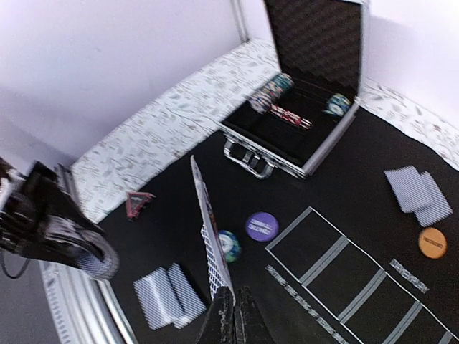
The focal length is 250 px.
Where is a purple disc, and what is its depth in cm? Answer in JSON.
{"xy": [262, 226], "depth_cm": 36.3}
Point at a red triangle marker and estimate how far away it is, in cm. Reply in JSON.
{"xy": [138, 200], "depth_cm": 44.4}
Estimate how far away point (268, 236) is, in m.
0.352
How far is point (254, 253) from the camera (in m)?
0.344
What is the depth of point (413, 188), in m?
0.317
